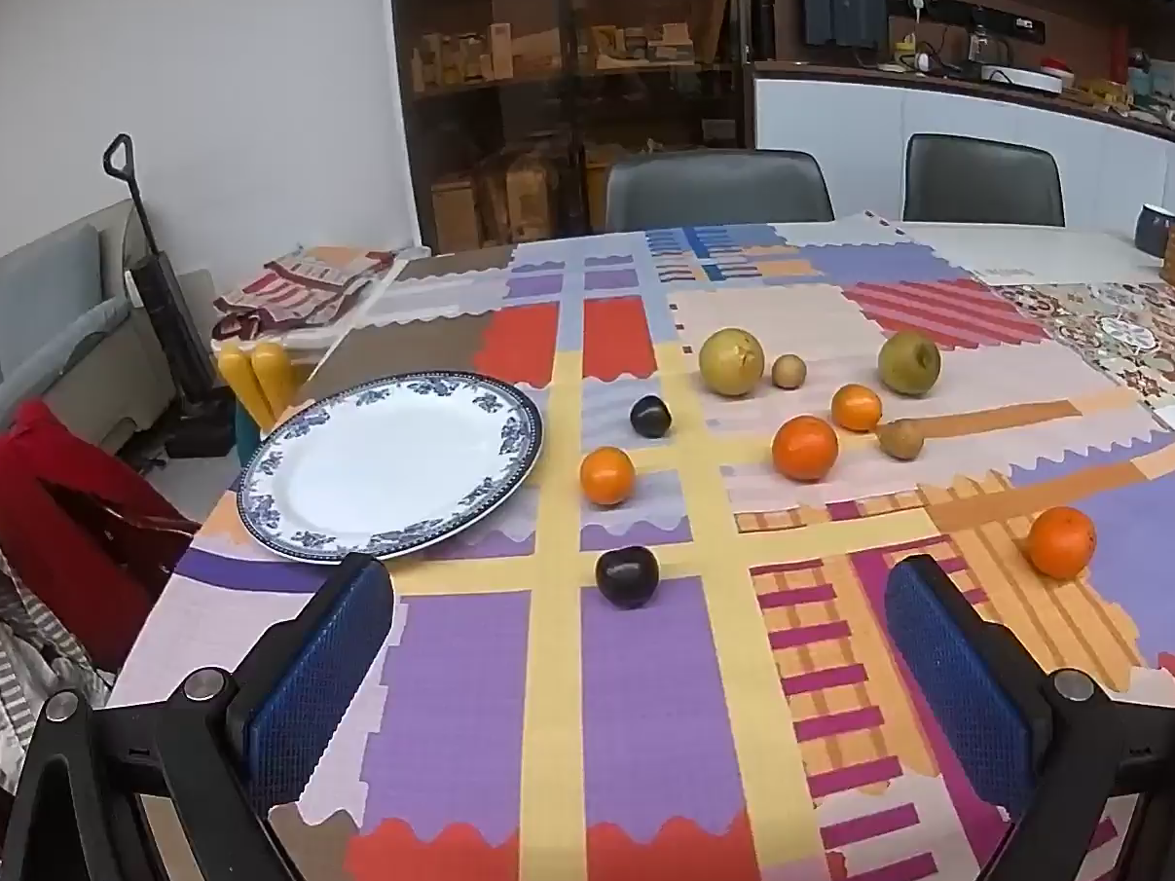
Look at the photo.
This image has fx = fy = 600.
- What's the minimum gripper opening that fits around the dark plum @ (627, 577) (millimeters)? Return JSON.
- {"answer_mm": 30}
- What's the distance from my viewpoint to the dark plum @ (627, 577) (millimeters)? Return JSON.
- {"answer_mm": 267}
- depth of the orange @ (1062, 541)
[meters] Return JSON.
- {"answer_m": 0.242}
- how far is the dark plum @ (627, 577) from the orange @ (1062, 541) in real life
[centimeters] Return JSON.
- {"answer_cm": 22.2}
